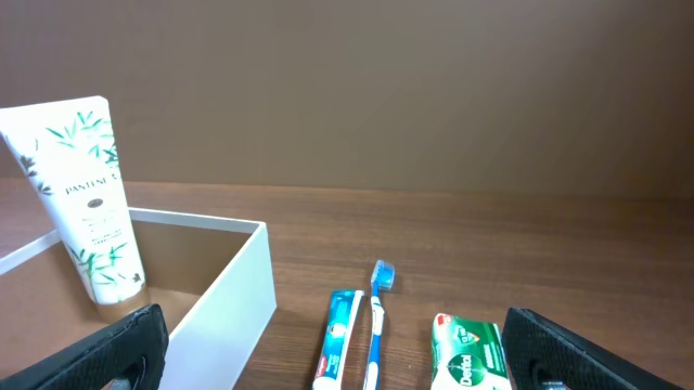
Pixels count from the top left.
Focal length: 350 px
Q: how far are the fingertips from the white Pantene bottle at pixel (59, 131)? Tell me briefly.
approx 30.2 cm
